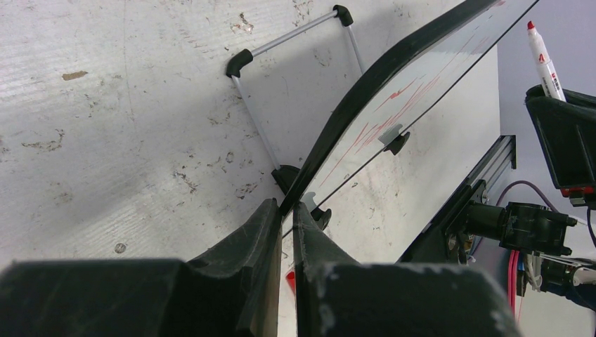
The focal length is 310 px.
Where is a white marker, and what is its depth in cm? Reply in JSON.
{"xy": [549, 77], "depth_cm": 22.9}
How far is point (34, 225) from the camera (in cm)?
16.8
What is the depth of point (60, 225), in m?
0.175
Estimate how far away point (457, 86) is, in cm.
50.7
